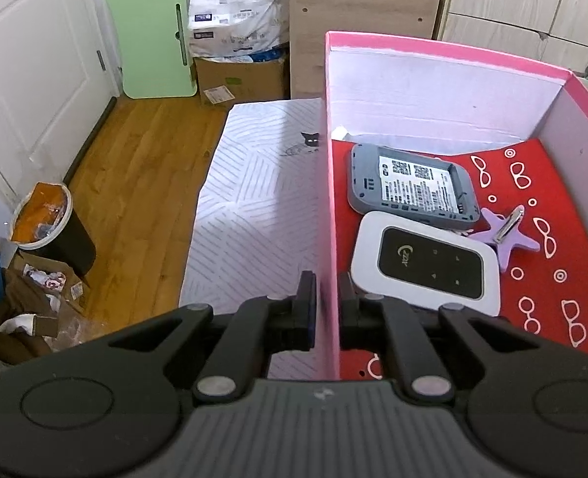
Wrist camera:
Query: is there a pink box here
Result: yes
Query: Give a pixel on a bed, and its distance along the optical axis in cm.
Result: I'd need a view that shows the bed, and this one doesn't.
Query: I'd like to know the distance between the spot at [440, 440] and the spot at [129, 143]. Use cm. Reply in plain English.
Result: Straight-line distance, the spot at [440, 440] to the spot at [129, 143]: 154.6 centimetres.
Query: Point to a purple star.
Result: [510, 235]
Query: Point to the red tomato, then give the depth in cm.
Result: I don't see the red tomato anywhere in the frame.
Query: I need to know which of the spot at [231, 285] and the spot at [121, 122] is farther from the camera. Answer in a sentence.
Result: Of the spot at [231, 285] and the spot at [121, 122], the more distant from the viewpoint is the spot at [121, 122].
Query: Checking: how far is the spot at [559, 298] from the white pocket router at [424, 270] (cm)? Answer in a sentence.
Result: The direct distance between the spot at [559, 298] and the white pocket router at [424, 270] works out to 10.3 centimetres.
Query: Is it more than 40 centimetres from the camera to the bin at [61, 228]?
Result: yes
